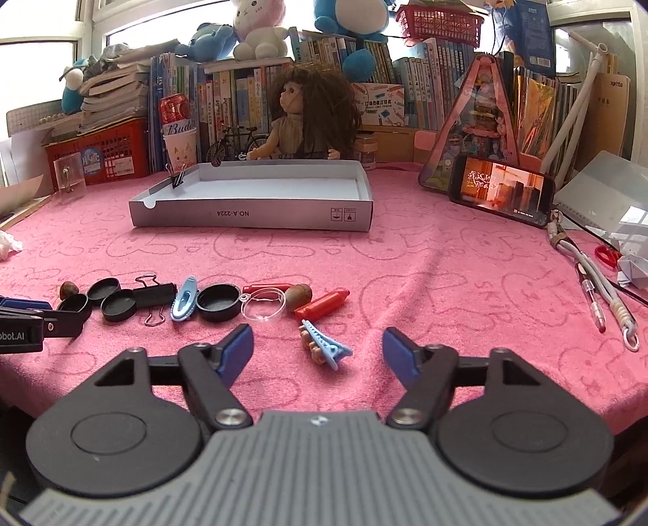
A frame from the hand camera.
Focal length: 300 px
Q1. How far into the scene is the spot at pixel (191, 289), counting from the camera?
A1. approx. 21.0cm

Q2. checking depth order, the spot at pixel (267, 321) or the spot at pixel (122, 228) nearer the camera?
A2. the spot at pixel (267, 321)

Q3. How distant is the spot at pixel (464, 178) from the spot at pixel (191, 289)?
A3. approx. 41.3cm

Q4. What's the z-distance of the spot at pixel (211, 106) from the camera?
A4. approx. 62.2cm

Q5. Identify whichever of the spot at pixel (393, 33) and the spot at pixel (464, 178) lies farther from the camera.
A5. the spot at pixel (393, 33)

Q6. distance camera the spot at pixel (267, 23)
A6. approx. 58.2cm

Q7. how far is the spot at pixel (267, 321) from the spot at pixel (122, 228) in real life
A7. approx. 28.8cm

